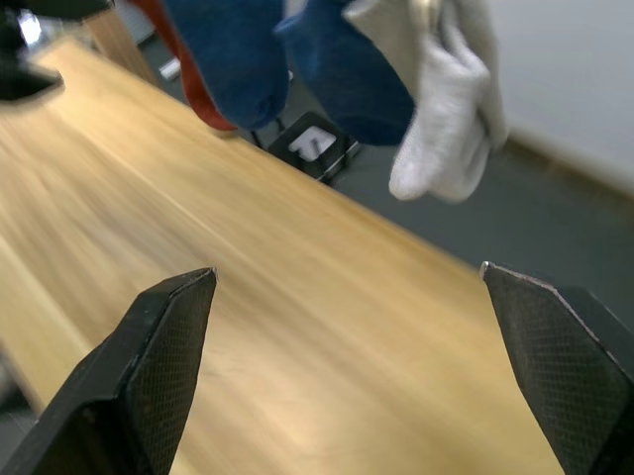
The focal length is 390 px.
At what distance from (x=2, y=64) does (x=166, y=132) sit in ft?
0.881

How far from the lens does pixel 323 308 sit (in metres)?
0.302

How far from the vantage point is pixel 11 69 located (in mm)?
182

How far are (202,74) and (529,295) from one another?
1.043 feet

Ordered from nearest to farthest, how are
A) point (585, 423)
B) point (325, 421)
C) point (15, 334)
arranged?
point (585, 423)
point (325, 421)
point (15, 334)

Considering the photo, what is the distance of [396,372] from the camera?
10.55 inches

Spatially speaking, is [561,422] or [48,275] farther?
[48,275]

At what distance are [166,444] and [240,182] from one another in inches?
12.98

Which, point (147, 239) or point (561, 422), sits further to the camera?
point (147, 239)

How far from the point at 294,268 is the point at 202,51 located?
19.1 centimetres

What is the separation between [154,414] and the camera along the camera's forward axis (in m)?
0.066

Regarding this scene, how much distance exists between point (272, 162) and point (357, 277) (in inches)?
5.92

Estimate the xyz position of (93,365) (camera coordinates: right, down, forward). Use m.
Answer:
(-0.036, 0.021, 0.061)

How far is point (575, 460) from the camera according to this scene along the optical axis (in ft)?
0.222

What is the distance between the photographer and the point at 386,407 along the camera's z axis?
10.19 inches

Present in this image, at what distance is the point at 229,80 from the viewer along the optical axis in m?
0.334

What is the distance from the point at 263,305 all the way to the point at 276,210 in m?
0.090

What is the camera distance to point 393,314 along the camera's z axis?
0.945ft

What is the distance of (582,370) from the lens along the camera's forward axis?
0.066 meters

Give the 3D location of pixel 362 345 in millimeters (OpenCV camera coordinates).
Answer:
(32, 79, 282)

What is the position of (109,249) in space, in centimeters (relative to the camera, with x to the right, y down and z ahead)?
(-20.7, 1.3, 38.3)

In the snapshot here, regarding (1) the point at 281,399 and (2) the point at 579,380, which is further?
(1) the point at 281,399

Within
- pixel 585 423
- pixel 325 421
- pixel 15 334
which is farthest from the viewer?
pixel 15 334
